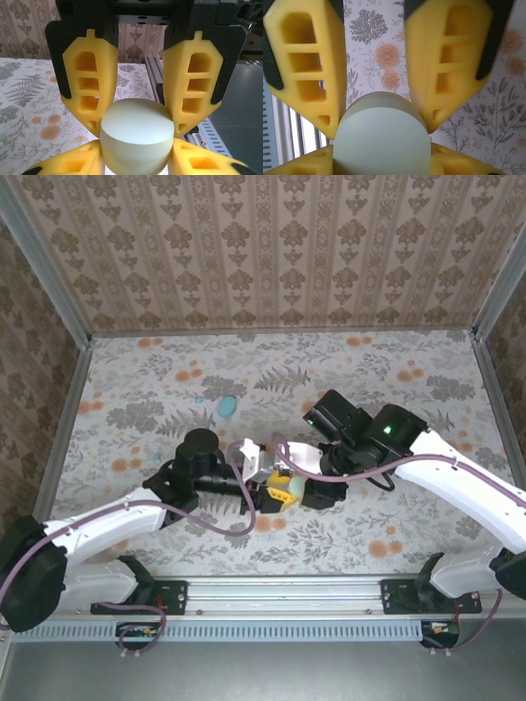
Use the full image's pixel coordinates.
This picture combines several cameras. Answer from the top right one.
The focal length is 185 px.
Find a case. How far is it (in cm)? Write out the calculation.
Location: (382, 152)
Endpoints: (334, 144), (430, 144)
Size in the image = 430 - 334 = 96 px
Real size ≈ 3.7 cm
Distance = focal length · real size / size in the image = 185 · 3.7 / 96 = 7.1 cm
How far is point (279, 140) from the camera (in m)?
0.311
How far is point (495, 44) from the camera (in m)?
0.062
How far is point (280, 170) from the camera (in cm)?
6.8
